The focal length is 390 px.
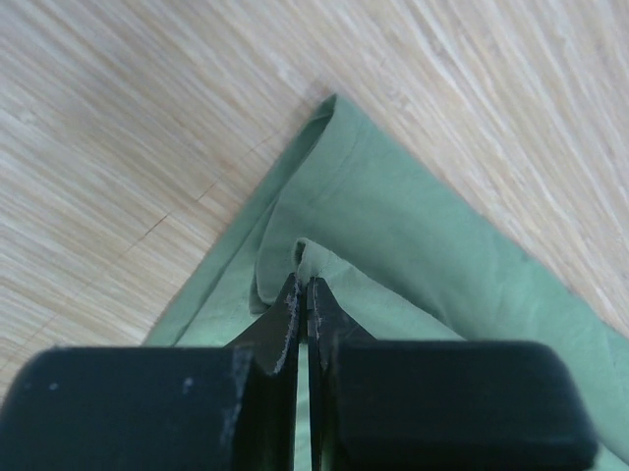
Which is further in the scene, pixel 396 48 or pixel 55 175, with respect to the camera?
pixel 396 48

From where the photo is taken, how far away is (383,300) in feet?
0.77

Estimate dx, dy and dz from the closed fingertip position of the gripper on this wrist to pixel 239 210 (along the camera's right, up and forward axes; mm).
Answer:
(-33, 31, 37)

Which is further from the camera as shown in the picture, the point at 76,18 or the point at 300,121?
the point at 300,121

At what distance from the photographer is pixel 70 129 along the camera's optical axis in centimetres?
15.3

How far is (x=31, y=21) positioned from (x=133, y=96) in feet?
0.13

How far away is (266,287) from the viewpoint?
0.667ft

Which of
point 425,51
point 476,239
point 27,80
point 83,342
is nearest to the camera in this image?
point 27,80

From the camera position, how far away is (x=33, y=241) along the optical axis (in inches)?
6.22

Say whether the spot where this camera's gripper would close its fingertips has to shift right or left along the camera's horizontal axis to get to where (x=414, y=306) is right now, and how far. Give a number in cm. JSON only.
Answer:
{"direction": "right", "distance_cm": 6.5}

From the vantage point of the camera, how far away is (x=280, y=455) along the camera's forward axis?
6.6cm

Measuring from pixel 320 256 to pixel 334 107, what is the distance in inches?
3.06

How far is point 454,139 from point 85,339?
0.22 m

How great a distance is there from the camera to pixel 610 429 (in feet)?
1.19

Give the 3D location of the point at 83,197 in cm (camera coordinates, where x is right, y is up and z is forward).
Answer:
(-9.8, 1.7, 16.0)

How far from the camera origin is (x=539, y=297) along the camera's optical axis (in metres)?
0.28

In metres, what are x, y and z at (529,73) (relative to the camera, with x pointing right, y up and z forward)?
(0.127, 0.098, 0.226)

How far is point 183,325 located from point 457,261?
0.17 metres

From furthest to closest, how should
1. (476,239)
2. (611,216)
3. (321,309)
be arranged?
(611,216) > (476,239) > (321,309)

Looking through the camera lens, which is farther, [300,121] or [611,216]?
[611,216]

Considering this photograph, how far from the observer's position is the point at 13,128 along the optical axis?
146 millimetres

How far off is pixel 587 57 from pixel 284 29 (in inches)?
7.77

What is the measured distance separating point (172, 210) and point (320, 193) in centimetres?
7.3

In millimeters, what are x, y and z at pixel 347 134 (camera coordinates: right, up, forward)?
(16, 52, 194)

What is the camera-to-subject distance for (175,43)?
0.519 feet

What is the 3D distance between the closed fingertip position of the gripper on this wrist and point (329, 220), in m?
0.07

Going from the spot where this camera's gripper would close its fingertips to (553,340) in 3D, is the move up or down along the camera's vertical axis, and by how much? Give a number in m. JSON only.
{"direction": "down", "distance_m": 0.063}
